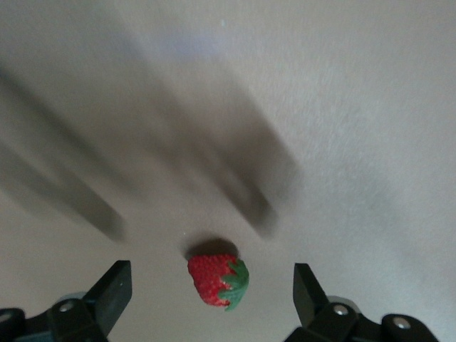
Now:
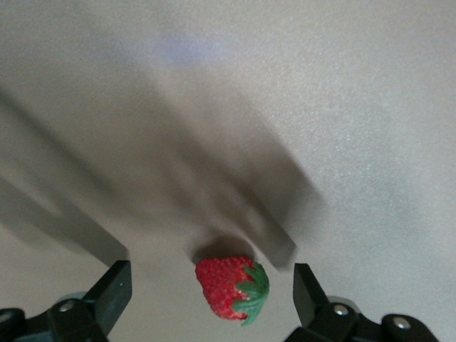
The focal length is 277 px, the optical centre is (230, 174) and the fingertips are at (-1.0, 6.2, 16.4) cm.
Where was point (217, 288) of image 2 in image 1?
[205, 280]
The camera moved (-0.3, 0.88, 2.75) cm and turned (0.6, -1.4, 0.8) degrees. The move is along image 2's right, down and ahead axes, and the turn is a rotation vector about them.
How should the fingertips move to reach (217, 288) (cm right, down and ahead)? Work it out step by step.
Same point in image 1: (205, 280)
Lens distortion: small
With the camera's turn undone = (205, 280) rotated by (-0.6, 1.4, -0.8) degrees = (213, 283)
Disparity in y = 283 − 288 = -5 px, too small to triangulate
Estimated depth ≈ 13.8 cm
Right of the camera = (x − centre x) × depth / focal length = (217 − 230) × 13.8 / 277 = -0.6 cm
Down from the camera = (y − centre y) × depth / focal length = (288 − 174) × 13.8 / 277 = 5.7 cm
From the fingertips = (right, down, depth) − fingertips = (-0.6, 5.7, 13.8) − (-1.0, 6.2, 16.4) = (0.4, -0.5, -2.6) cm
If I closed now, would that point be between the fingertips? maybe
